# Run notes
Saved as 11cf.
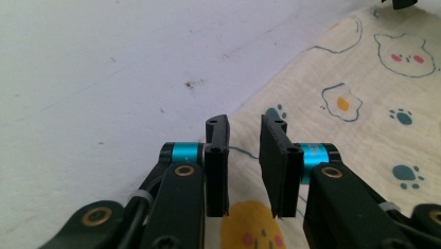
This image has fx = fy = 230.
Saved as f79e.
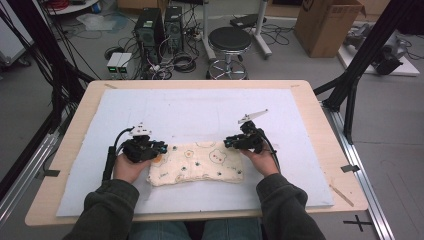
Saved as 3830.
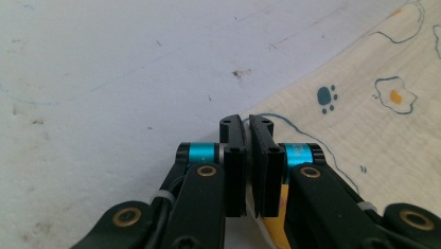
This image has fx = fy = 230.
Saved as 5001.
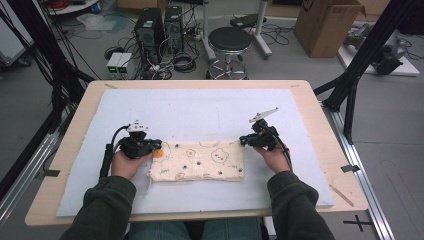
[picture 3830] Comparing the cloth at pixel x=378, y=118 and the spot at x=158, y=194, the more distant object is the cloth at pixel x=378, y=118.
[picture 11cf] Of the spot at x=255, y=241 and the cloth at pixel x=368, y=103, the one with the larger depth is the cloth at pixel x=368, y=103.
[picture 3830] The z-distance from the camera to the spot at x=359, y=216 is 5.3 centimetres.
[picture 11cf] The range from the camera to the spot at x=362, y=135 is 14.8 centimetres.
